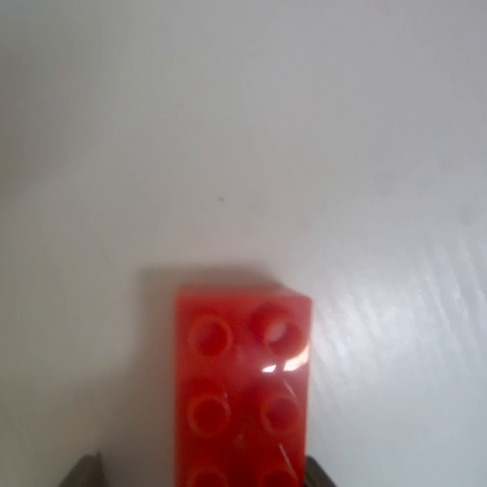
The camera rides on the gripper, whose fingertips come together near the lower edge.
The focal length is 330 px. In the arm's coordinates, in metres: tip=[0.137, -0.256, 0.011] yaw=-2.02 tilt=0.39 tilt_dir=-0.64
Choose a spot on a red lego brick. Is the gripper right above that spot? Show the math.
Red lego brick: at (241, 354)
Where the gripper would land: (199, 473)
Error right in the picture ≈ 0.009 m
Error up in the picture ≈ 0.037 m
Picture right, in the arm's axes = (cos(yaw), sin(yaw)) = (cos(-2.02), sin(-2.02)) = (-0.434, -0.901)
Picture up, in the arm's axes = (-sin(yaw), cos(yaw)) = (0.901, -0.434)
Move = error right × picture right + error up × picture up = 0.009 × (-0.434, -0.901) + 0.037 × (0.901, -0.434) = (0.029, -0.024) m
Goal = tip + move = (0.137, -0.256) + (0.029, -0.024) = (0.166, -0.280) m
Distance to move = √(0.029² + (-0.024)²) = 0.038 m
Lined up (within 0.02 m)? 0.038 ≥ 0.02, so no
